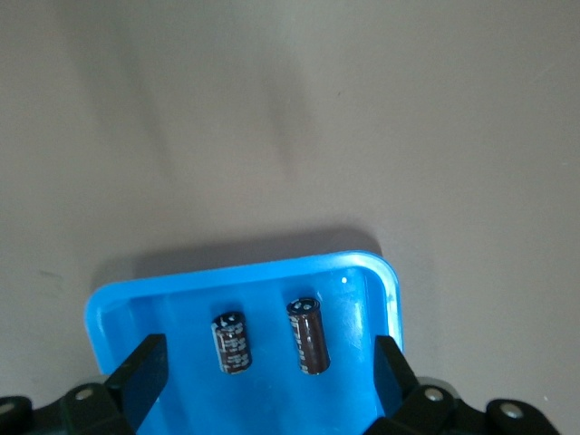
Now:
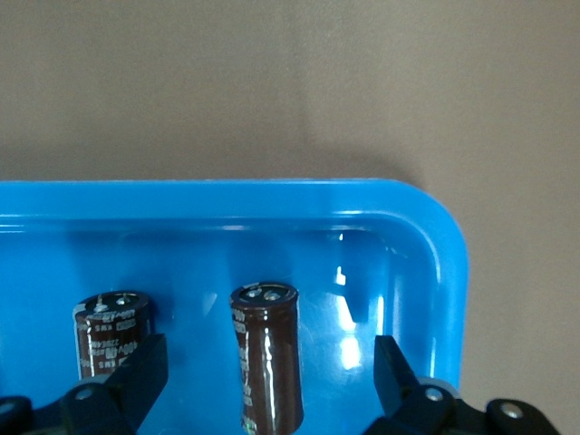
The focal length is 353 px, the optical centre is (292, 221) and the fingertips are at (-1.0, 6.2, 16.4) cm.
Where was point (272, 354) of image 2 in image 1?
[311, 335]
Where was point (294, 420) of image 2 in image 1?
[326, 364]
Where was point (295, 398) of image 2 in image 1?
[325, 354]
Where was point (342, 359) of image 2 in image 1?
[346, 330]
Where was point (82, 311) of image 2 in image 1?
[217, 327]
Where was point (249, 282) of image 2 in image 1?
[293, 299]
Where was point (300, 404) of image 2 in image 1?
[328, 356]
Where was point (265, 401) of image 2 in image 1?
[311, 357]
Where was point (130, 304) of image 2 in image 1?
[237, 319]
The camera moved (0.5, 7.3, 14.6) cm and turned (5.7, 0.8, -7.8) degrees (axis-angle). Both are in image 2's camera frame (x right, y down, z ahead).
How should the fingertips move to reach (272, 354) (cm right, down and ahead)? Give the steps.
In image 1: (311, 335)
Lens distortion: small
Without the rotation = (311, 335) rotated by (-5.7, -0.8, 7.8) degrees = (288, 376)
Parallax in y = 376 - 354 = 22 px
Pixels from centre = 376 - 221 = 155 px
Depth = (focal length * move down - pixels from centre * move ahead) / parallax = (353 * 7.3 - 155 * 14.6) / 22 = (2576.9 - 2263) / 22 = 313.9 / 22 = 14.3 cm
Right of the camera = (x - centre x) * depth / focal length = (272 - 292) * 14.3 / 353 = -0.8 cm
Down from the camera = (y - centre y) * depth / focal length = (354 - 221) * 14.3 / 353 = 5.4 cm
From the fingertips = (right, down, depth) - fingertips = (-0.8, 5.4, 14.3) - (-1.0, 6.2, 16.4) = (0.2, -0.8, -2.1) cm
Is that point where the fingertips would close? yes
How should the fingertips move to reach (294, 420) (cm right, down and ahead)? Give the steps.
In image 1: (326, 364)
Lens distortion: small, but the shift is too small to rely on once the turn is undone
Depth by eye: about 15.0 cm
Right of the camera: about 0.0 cm
Down from the camera: about 8.6 cm
From the fingertips = (right, down, depth) - fingertips = (0.0, 8.6, 15.0) - (-1.0, 6.2, 16.4) = (1.0, 2.4, -1.4) cm
Is that point where the fingertips would close? no
